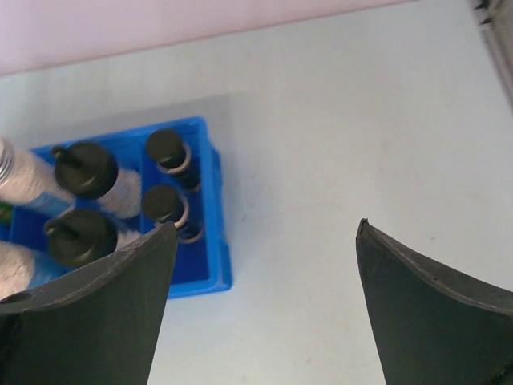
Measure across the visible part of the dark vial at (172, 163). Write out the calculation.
True size: about 3.8 cm
Edge pixels: (162, 172), (189, 150)
Size in pixels = sqrt((189 - 162)^2 + (172 - 150)^2) = 35 px
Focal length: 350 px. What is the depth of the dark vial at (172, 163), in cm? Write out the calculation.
Depth = focal length * true size / size in pixels = 350 * 3.8 / 35 = 38.0 cm
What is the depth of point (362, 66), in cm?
50.0
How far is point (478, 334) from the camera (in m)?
0.063
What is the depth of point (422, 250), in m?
0.406
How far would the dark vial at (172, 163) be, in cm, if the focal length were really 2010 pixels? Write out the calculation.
Depth = focal length * true size / size in pixels = 2010 * 3.8 / 35 = 218.2 cm
